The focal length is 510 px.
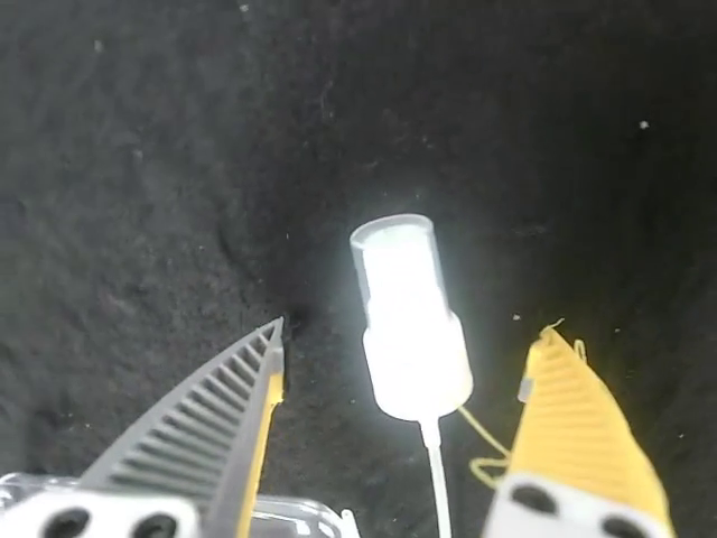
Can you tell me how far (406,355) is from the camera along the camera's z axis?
123mm

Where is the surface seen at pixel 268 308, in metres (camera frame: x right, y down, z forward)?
(-0.020, 0.012, 0.132)

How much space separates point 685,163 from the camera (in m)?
0.116

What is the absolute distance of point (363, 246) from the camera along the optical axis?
119 millimetres

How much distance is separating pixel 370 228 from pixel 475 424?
2.72 inches

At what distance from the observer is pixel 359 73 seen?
0.108 metres

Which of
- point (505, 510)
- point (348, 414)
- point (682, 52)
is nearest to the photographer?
point (505, 510)

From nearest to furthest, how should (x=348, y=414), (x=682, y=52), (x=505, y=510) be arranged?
(x=505, y=510)
(x=682, y=52)
(x=348, y=414)

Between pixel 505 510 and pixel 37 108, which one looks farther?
pixel 37 108

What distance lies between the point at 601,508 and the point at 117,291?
0.114 metres

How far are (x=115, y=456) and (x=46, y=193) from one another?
0.068 metres

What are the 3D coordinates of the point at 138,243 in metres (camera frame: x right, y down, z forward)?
(-0.051, -0.004, 0.125)

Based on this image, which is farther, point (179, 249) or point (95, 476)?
point (179, 249)

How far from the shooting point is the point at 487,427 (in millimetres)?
148

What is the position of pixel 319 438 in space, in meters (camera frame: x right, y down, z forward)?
(-0.008, 0.052, 0.149)

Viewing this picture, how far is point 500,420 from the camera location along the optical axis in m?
0.147

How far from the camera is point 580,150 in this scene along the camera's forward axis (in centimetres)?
11.5

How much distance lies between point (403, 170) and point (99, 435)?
0.380ft

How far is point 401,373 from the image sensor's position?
0.405 ft

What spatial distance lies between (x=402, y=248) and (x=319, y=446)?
0.070 meters

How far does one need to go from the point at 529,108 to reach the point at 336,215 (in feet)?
0.160

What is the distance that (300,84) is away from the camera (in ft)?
0.358

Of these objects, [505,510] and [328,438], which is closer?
[505,510]
